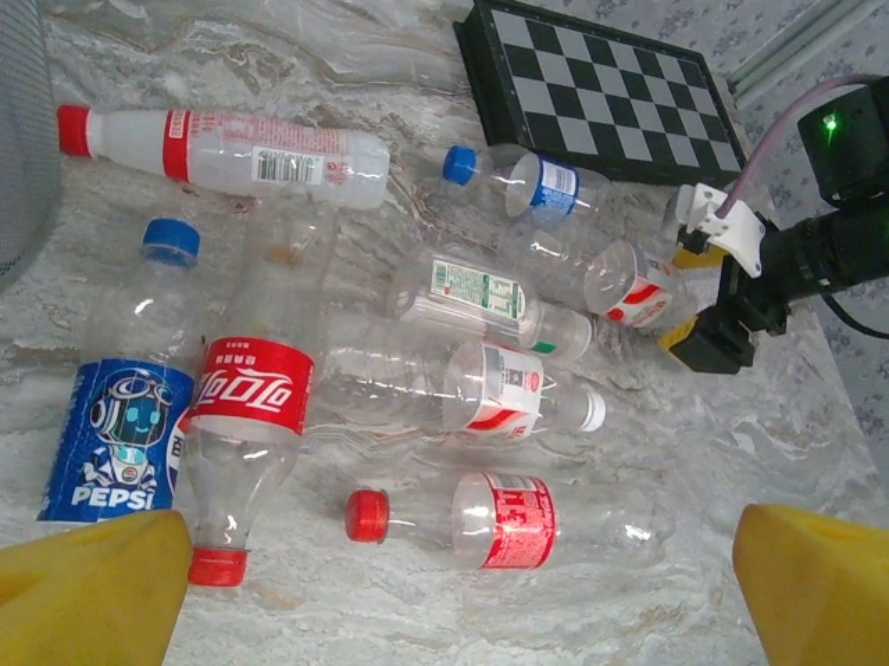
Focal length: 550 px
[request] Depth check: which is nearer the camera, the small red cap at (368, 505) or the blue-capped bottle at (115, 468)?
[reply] The nearer one is the blue-capped bottle.
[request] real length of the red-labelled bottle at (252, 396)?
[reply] around 236 mm
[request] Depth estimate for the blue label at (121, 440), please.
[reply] Roughly 261 mm.
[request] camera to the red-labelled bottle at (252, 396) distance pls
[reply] Close to 293 mm.
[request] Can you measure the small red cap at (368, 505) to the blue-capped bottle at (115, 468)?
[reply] About 133 mm apart.
